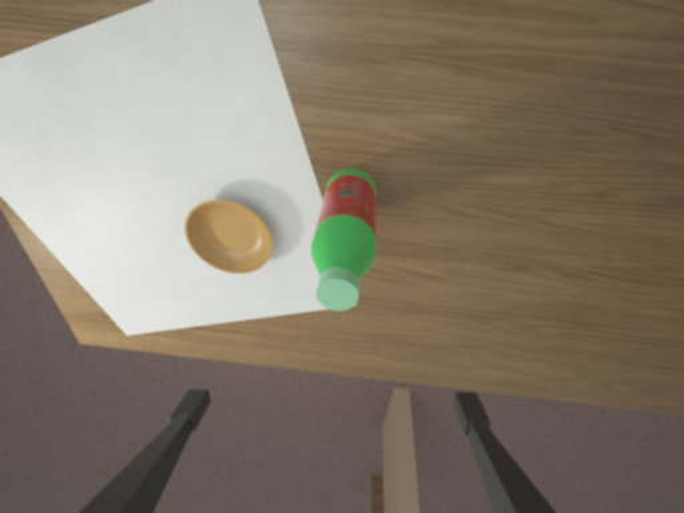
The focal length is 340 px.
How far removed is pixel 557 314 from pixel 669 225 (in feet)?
0.505

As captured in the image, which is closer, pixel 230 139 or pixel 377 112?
pixel 377 112

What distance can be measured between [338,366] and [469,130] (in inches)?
15.65

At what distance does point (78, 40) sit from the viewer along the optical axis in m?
0.306

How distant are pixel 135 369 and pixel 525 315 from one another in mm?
2021

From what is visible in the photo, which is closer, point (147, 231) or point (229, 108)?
point (229, 108)

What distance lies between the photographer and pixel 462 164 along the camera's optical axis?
34.3 centimetres

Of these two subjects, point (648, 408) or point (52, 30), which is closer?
point (52, 30)

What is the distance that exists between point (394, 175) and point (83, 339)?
0.574 m

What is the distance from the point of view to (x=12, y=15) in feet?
0.979

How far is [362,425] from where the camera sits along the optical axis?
2003mm

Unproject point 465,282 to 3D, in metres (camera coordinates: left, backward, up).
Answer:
(-0.156, -0.431, -0.033)

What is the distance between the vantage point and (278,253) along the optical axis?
42.8 centimetres

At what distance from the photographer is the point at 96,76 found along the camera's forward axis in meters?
0.322

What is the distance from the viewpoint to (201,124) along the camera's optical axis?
341 millimetres

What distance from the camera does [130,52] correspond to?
308mm

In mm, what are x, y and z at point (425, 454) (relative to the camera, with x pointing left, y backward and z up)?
(-524, -2150, -1245)
